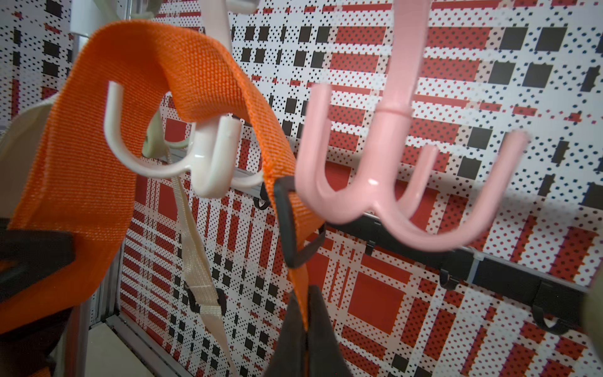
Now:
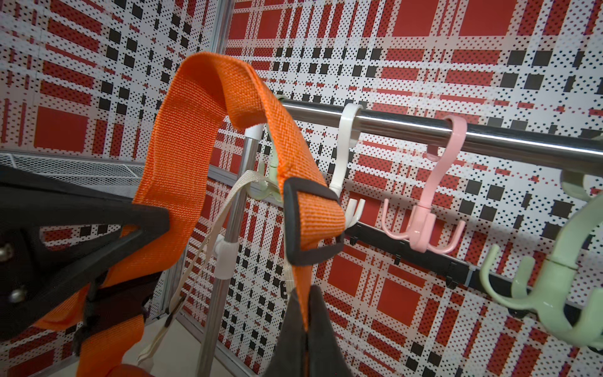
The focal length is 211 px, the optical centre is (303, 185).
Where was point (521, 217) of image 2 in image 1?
[551, 177]
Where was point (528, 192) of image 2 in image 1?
[563, 139]
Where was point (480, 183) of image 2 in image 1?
[489, 131]
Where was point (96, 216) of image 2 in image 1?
moved
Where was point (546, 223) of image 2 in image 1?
[590, 185]
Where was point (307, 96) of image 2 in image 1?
[252, 29]
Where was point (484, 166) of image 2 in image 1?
[496, 104]
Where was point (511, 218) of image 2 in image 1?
[535, 181]
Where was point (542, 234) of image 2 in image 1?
[582, 201]
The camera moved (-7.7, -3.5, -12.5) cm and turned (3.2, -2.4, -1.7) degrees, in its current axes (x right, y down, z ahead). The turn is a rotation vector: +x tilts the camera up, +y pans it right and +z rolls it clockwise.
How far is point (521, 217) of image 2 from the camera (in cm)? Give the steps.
Same point in image 1: (551, 177)
Lens distortion: small
With the camera's turn undone = (551, 177) rotated by (-3.2, 2.4, 1.7) degrees = (573, 197)
Shift in x = 573 - 521 = 52 px
Pixels from centre = 573 - 303 = 270 px
Depth = (focal length × move right - pixels from centre × move ahead) / shift = (211 × (-7.7) - 270 × (-12.5)) / 52 = (-1624.7 - (-3375)) / 52 = 1750.3 / 52 = 33.7 cm
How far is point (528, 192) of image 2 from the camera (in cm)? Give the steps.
Same point in image 1: (563, 139)
Lens distortion: small
With the camera's turn undone = (563, 139) rotated by (-3.2, 2.4, 1.7) degrees = (585, 157)
Shift in x = 585 - 528 = 57 px
Pixels from centre = 585 - 303 = 282 px
Depth = (focal length × move right - pixels from centre × move ahead) / shift = (211 × (-7.7) - 282 × (-12.5)) / 57 = (-1624.7 - (-3525)) / 57 = 1900.3 / 57 = 33.3 cm
